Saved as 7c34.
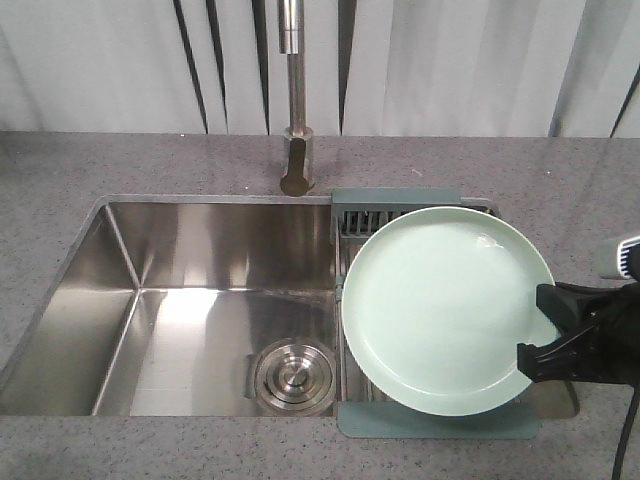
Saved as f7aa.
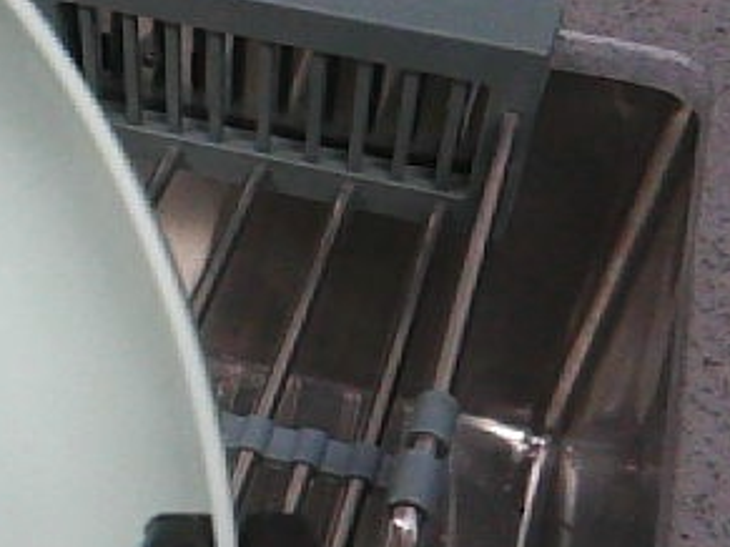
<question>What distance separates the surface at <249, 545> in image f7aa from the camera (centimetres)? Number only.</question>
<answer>10.6</answer>
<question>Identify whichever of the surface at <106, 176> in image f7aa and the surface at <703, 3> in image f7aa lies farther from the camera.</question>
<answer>surface at <703, 3> in image f7aa</answer>
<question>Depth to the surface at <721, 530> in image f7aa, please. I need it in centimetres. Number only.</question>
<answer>30.5</answer>
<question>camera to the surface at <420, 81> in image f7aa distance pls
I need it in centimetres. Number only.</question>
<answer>41.8</answer>
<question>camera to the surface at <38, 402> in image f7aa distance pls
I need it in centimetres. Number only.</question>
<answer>13.4</answer>
